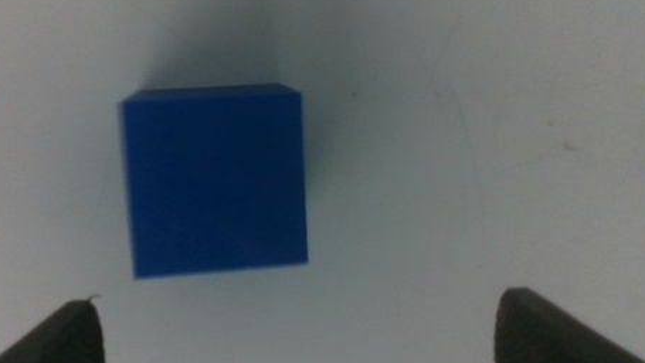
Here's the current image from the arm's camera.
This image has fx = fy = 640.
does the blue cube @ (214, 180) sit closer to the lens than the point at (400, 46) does yes
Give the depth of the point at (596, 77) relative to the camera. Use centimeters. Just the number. 25.0
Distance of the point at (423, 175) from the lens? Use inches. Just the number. 9.6
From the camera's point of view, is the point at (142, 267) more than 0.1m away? yes
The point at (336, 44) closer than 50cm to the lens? yes
